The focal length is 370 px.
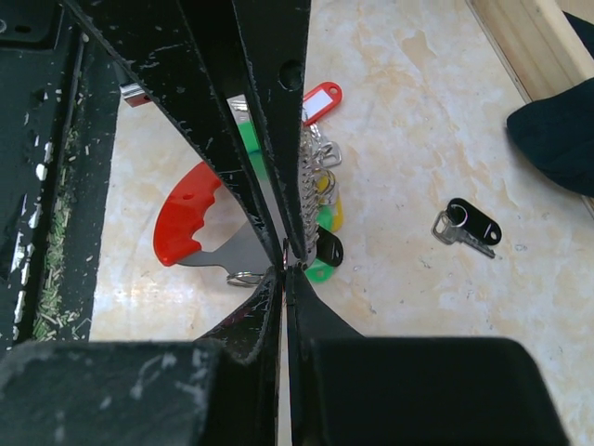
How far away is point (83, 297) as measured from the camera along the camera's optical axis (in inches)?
9.81

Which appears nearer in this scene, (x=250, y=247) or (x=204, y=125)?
(x=204, y=125)

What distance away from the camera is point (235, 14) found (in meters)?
0.09

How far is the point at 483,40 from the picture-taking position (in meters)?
0.33

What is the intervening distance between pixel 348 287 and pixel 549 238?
17.1 cm

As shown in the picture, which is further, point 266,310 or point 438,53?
point 438,53

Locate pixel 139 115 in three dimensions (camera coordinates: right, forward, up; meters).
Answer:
(-0.118, 0.270, 0.082)

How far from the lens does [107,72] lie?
0.29m

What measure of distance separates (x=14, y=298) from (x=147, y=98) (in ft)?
0.56

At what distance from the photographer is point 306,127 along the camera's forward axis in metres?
0.28

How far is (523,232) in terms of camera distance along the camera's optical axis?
28.5 centimetres

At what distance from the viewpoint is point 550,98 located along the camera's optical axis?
0.914 ft

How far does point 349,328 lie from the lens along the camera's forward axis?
87 mm

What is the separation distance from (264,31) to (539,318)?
28.6 cm

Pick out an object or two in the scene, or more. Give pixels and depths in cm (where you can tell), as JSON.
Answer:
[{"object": "red tag", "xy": [321, 100], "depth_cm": 28.9}, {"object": "small metal keyring", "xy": [285, 252]}, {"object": "black-headed key", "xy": [469, 226], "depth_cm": 27.5}, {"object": "red-handled metal opener", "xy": [186, 223], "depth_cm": 18.4}, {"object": "chain", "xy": [309, 184]}, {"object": "green tag", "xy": [320, 270], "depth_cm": 25.3}]

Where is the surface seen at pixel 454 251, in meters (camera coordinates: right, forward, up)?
(0.119, 0.274, -0.019)

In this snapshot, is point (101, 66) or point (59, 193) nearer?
point (59, 193)

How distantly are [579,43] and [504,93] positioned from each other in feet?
0.19
